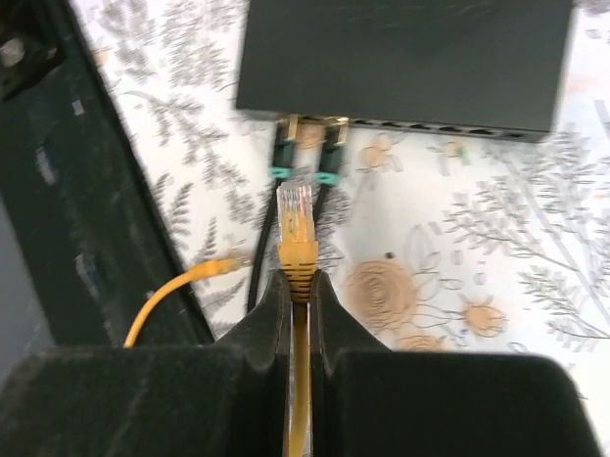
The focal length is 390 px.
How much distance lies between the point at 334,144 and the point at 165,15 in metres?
0.155

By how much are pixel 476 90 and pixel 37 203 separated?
31.1 centimetres

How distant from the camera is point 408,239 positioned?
21.0cm

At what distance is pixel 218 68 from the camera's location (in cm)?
24.4

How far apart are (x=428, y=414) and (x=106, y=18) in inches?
12.87

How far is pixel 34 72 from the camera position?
28.8 centimetres

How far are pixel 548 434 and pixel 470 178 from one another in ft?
0.617

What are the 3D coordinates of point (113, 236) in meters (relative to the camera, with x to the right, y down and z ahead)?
(-0.137, 0.006, 0.273)

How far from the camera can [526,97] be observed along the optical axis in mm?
171

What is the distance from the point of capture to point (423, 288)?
20.8 centimetres

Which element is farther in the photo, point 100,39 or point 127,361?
point 100,39

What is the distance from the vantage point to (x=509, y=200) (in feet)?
0.638

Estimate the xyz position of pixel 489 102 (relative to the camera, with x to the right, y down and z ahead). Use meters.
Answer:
(0.084, -0.058, 0.175)

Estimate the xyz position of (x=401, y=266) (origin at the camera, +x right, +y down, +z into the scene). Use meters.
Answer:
(0.053, 0.021, 0.211)

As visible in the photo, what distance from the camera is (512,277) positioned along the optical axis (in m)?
0.195

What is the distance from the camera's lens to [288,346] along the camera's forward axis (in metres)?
0.082

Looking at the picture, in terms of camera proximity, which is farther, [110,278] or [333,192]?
[110,278]

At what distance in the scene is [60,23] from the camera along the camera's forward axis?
0.927ft

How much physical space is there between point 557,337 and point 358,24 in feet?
0.606

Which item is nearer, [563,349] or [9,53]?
[563,349]

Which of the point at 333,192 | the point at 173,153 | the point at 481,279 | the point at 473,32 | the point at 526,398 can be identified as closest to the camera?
the point at 526,398

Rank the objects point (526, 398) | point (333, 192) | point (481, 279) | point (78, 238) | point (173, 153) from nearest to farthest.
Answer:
point (526, 398) → point (481, 279) → point (333, 192) → point (173, 153) → point (78, 238)

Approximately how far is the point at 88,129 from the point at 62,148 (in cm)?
2.8
